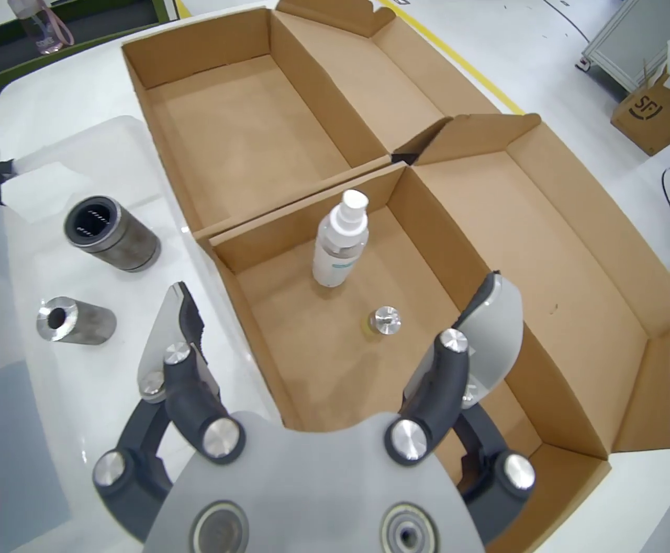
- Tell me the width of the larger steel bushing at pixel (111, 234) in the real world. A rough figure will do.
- approx. 5 cm
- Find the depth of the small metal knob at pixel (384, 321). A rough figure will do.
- approx. 22 cm
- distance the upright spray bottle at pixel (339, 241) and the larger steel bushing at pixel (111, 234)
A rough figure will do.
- approx. 19 cm
